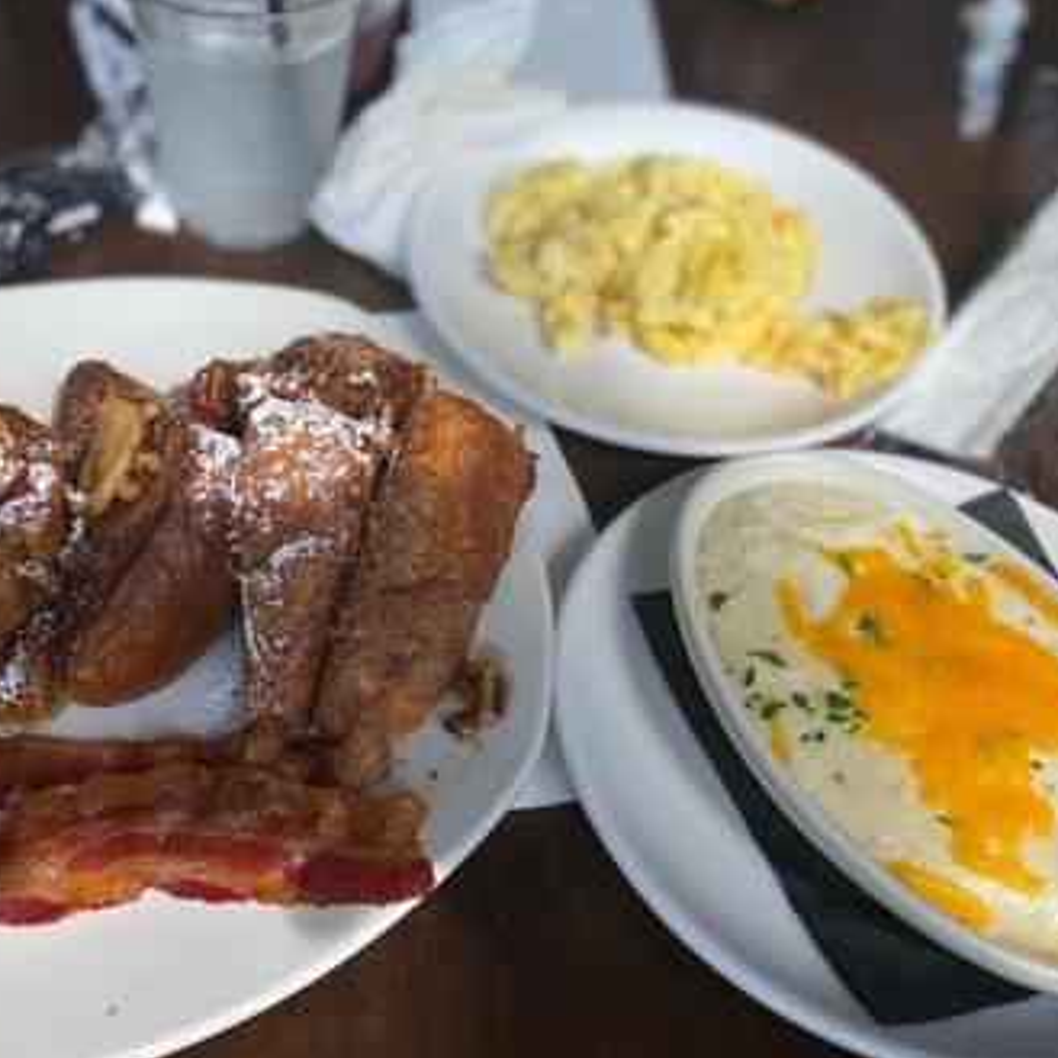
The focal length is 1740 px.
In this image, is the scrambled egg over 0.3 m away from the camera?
Yes
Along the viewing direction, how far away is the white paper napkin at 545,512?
0.498 m
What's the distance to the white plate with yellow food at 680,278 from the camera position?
0.551 m
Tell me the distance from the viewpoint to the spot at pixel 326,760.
0.435 m
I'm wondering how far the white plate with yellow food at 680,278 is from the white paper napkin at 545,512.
0.103 m
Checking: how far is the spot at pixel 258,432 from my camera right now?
0.448 m
